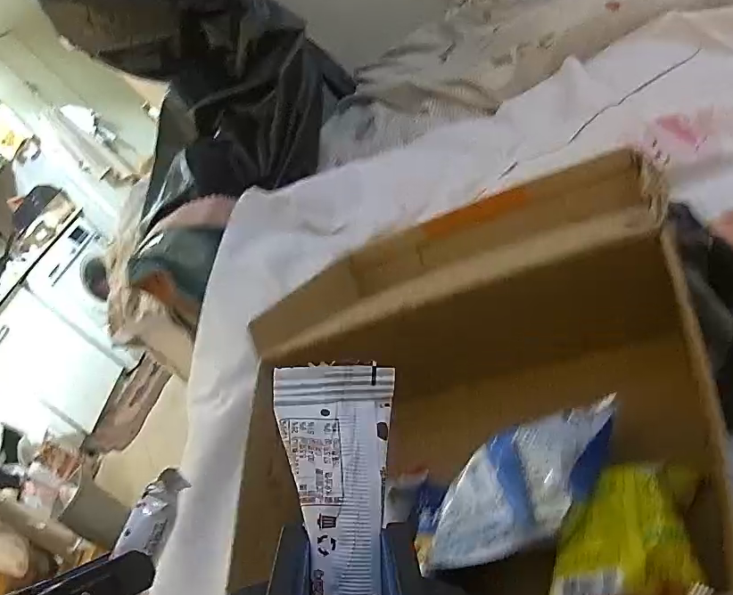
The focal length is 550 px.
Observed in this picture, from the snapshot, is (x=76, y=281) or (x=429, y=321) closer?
(x=429, y=321)

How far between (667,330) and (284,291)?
0.454 metres

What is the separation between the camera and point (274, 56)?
2.995ft

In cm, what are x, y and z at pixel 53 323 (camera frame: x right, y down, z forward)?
(-163.5, 7.8, 256.3)

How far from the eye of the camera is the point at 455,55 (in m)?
1.195

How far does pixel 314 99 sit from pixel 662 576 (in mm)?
839

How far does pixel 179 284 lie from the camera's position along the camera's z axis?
672 millimetres

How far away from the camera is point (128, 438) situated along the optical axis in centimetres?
222.8

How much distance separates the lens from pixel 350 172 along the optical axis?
0.817 m

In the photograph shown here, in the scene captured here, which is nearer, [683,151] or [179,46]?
[683,151]

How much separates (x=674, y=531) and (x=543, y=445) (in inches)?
3.16

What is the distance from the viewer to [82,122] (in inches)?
117.56

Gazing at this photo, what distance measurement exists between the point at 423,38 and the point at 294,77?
2.029 ft

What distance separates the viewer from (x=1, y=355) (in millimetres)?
2251

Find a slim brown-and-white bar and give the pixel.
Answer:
(337,469)

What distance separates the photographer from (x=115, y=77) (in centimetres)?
341.5

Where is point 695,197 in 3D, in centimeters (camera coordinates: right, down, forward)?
(29.3, -10.3, 42.8)

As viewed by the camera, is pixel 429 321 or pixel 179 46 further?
pixel 179 46
